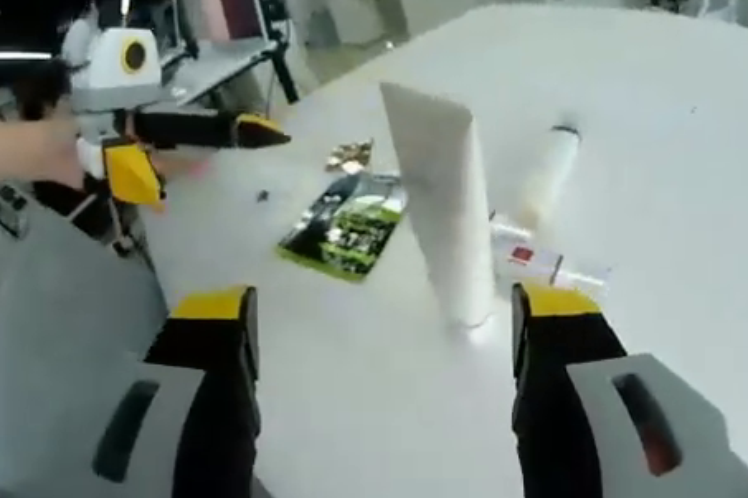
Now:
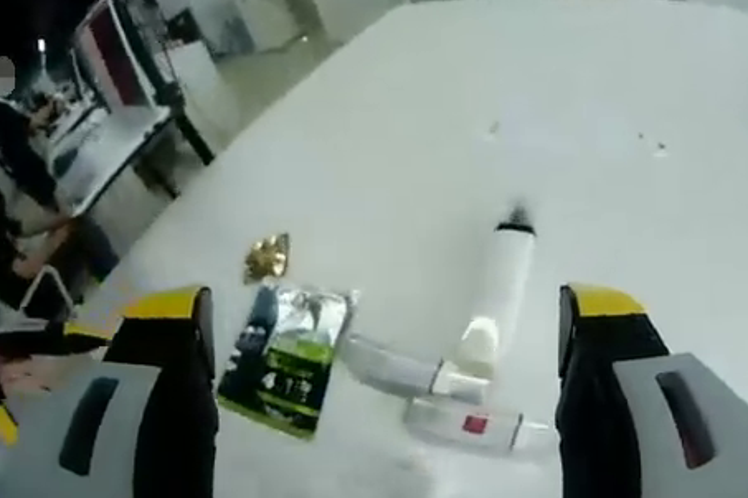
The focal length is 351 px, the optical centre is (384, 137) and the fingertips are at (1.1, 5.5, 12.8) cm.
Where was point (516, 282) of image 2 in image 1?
[563, 164]
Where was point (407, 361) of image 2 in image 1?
[462, 219]
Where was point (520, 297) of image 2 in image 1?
[565, 176]
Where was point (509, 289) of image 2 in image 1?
[555, 162]
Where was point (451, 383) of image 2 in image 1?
[500, 231]
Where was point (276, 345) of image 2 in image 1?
[348, 209]
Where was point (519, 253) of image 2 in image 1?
[566, 145]
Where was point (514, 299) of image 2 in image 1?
[559, 170]
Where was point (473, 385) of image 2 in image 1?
[519, 234]
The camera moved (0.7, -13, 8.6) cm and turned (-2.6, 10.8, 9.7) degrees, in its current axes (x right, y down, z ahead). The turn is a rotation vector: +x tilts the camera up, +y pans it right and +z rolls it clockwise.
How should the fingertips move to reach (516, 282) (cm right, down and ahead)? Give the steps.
Same point in image 1: (563, 164)
Lens distortion: too large to triangulate
Depth ≈ 24.8 cm
Right of the camera ≈ 10.4 cm
Down from the camera ≈ 11.5 cm
Offset = (right, down, depth) - fingertips = (10.4, 11.5, 24.8) - (1.1, 5.5, 12.8) = (9.3, 6.0, 12.0) cm
Between the fingers? no
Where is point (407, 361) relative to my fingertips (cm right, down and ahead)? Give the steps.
Same point in image 1: (462, 219)
Lens distortion: too large to triangulate
Depth ≈ 23.0 cm
Right of the camera ≈ 1.7 cm
Down from the camera ≈ 17.4 cm
Offset = (right, down, depth) - fingertips = (1.7, 17.4, 23.0) - (1.1, 5.5, 12.8) = (0.6, 11.9, 10.2) cm
Between the fingers? no
